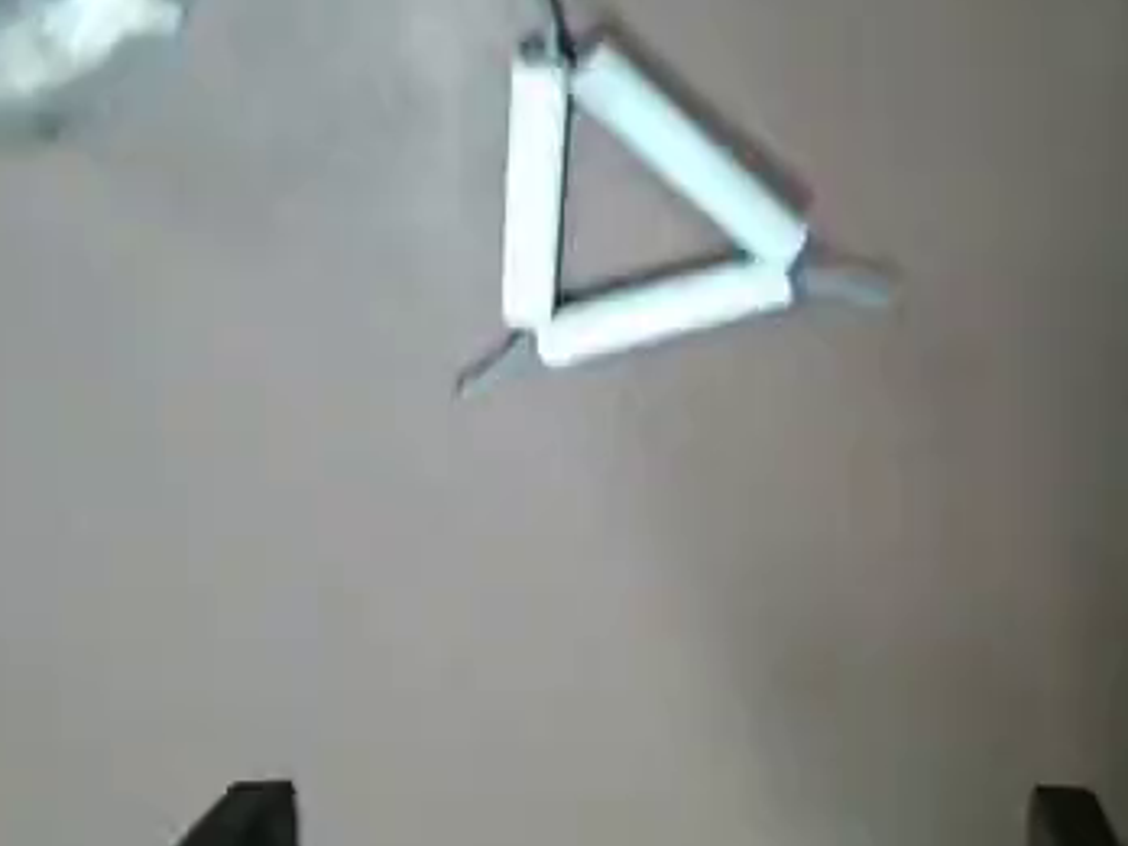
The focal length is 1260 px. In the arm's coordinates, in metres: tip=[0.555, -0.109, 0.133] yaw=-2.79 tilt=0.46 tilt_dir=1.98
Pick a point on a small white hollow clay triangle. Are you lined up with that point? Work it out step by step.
Small white hollow clay triangle: at (640, 228)
Spot straight below the gripper: (688, 292)
Offset right in the picture ≈ -0.009 m
Offset up in the picture ≈ 0.013 m
Picture right, in the arm's axes = (cos(yaw), sin(yaw)) = (cos(-2.79), sin(-2.79)) = (-0.939, -0.344)
Picture up, in the arm's axes = (-sin(yaw), cos(yaw)) = (0.344, -0.939)
Move = offset right · picture right + offset up · picture up = -0.009 · (-0.939, -0.344) + 0.013 · (0.344, -0.939) = (0.013, -0.009) m
Goal = tip + move = (0.555, -0.109) + (0.013, -0.009) = (0.568, -0.118) m
Length of the move = √(0.013² + (-0.009)²) = 0.016 m
Lined up (within 0.02 m)? 0.016 < 0.02, so yes
